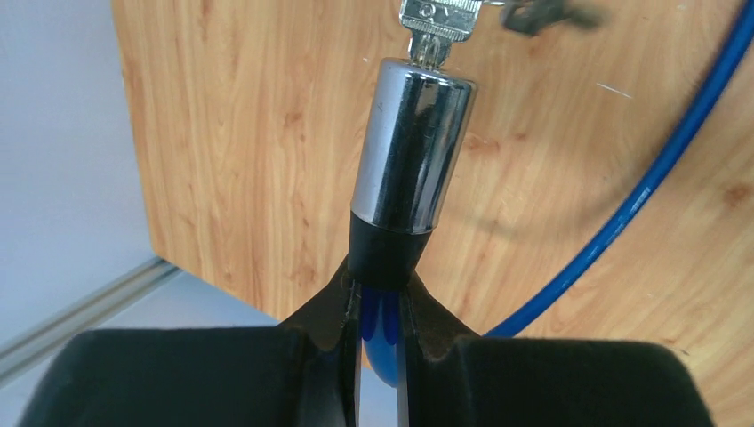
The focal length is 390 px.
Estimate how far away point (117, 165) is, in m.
0.488
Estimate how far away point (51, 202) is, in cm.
43.1
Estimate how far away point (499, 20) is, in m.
0.264
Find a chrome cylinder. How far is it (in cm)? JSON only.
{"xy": [422, 102], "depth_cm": 8.3}
